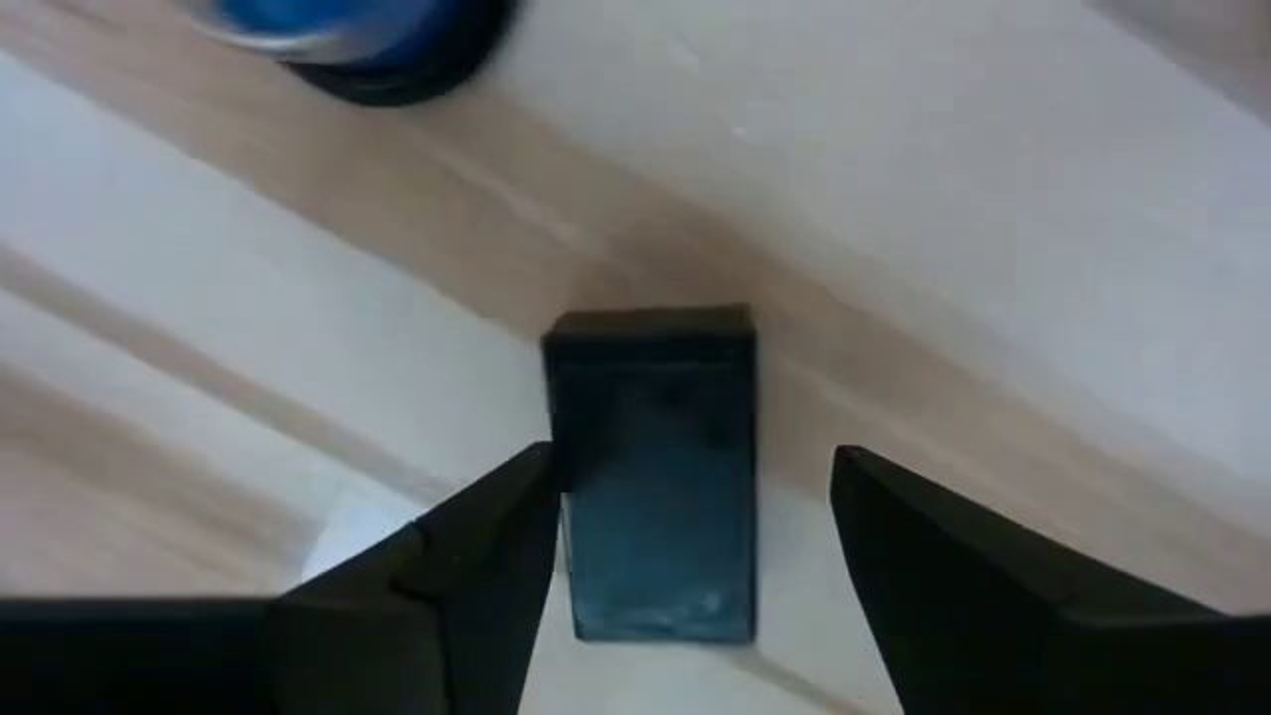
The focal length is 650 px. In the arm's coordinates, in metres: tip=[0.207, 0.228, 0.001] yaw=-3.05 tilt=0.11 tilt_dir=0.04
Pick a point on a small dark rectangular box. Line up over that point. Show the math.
Small dark rectangular box: pixel (650, 368)
Spot straight below the gripper: (698, 470)
Gap right in the image ≈ -0.008 m
Gap up in the image ≈ 0.021 m
Image right, in the arm's axes = (cos(yaw), sin(yaw)) = (cos(-3.05), sin(-3.05)) = (-0.996, -0.091)
Image up, in the arm's axes = (-sin(yaw), cos(yaw)) = (0.091, -0.996)
Move = gap right × image right + gap up × image up = -0.008 × (-0.996, -0.091) + 0.021 × (0.091, -0.996) = (0.010, -0.020) m
Goal = tip + move = (0.207, 0.228) + (0.010, -0.020) = (0.217, 0.208) m
Length of the move = √(0.010² + (-0.020)²) = 0.022 m
Lined up already (within 0.02 m)? 0.022 ≥ 0.02, so no
